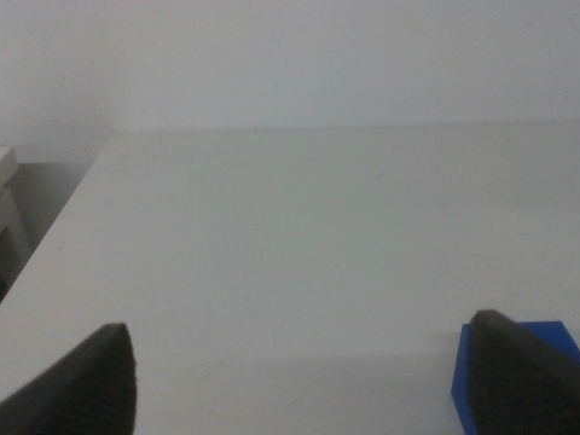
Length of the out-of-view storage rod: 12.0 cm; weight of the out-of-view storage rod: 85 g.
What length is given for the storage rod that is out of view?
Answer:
12.0 cm
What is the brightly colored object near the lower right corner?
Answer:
It is a blue block with a boxy shape.
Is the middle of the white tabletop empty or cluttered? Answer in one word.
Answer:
Empty
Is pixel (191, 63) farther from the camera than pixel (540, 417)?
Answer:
Yep.
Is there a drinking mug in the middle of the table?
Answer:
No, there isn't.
